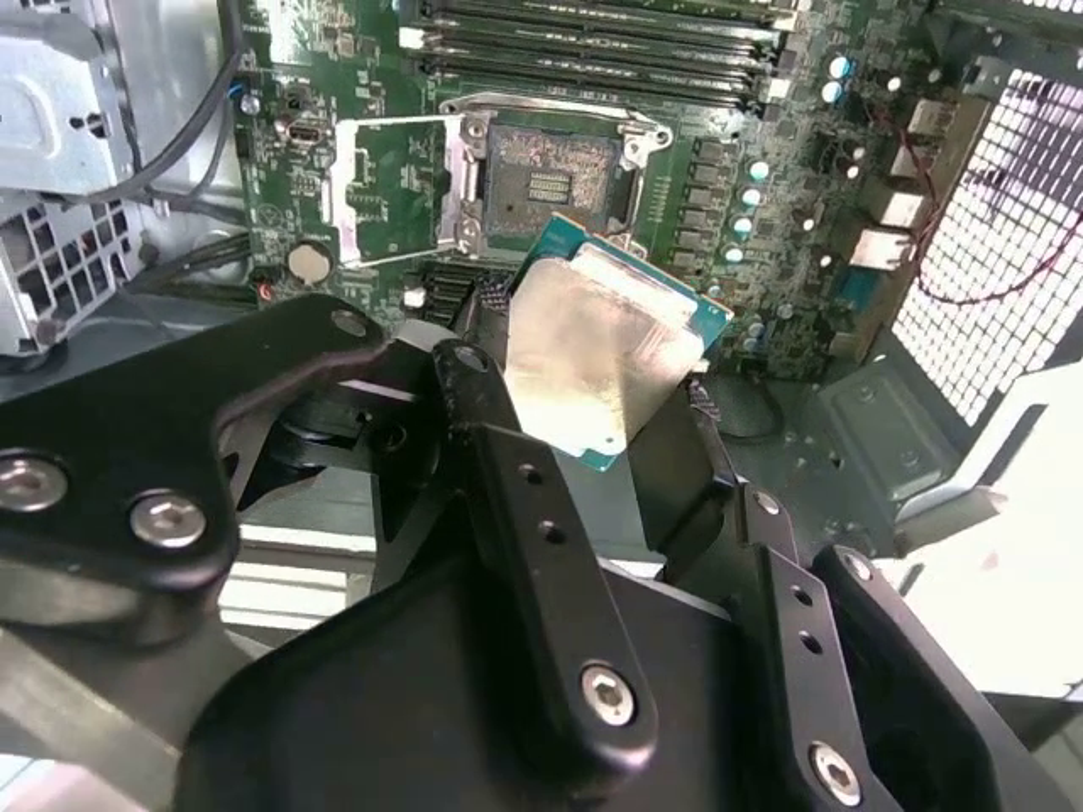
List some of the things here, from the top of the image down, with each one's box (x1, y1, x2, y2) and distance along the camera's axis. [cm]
1. green motherboard: [239, 0, 951, 381]; 30.3 cm
2. black cable: [66, 0, 245, 205]; 25.4 cm
3. black RAM slot: [426, 17, 770, 80]; 27.5 cm
4. black RAM slot: [423, 49, 753, 108]; 27.9 cm
5. metal CPU socket: [484, 125, 623, 239]; 30.4 cm
6. black cable: [135, 196, 247, 227]; 33.6 cm
7. black cable: [147, 279, 259, 311]; 36.0 cm

